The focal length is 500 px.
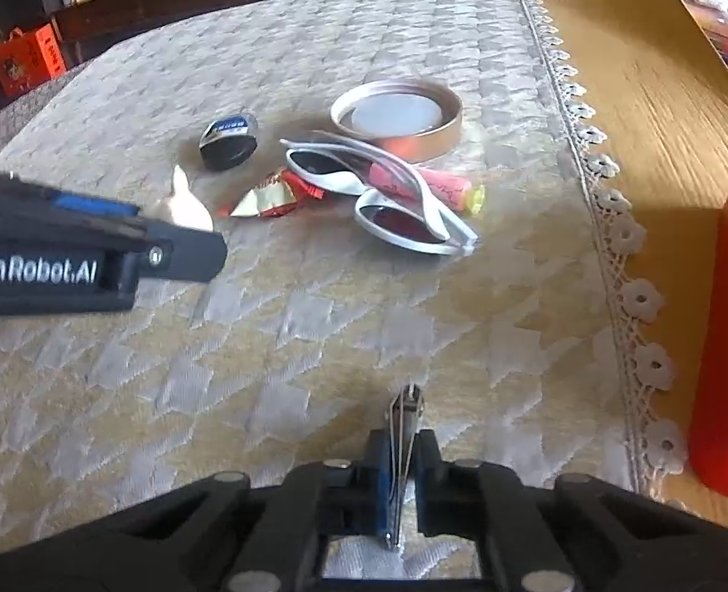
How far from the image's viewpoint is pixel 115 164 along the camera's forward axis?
0.332m

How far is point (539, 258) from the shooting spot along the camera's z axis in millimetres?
225

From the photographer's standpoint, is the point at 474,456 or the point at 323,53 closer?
the point at 474,456

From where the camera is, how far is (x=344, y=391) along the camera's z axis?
190 mm

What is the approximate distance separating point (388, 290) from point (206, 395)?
0.299 ft

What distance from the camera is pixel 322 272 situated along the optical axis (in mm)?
233

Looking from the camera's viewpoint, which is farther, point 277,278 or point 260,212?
point 260,212

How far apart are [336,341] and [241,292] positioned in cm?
5.6

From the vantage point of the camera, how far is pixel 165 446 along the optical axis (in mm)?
181

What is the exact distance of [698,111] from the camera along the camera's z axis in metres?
0.318

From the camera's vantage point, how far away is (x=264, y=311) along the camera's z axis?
221mm

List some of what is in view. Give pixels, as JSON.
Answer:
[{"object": "metal nail clipper", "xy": [403, 437]}]

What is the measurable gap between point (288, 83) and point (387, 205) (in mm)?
210

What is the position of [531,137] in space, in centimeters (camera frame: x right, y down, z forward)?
(10.5, -10.2, 29.3)

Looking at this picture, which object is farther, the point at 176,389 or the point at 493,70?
the point at 493,70

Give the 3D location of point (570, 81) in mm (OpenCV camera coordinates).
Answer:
(160, -174, 345)

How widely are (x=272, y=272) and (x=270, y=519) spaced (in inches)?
6.84

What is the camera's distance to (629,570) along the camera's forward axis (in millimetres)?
51
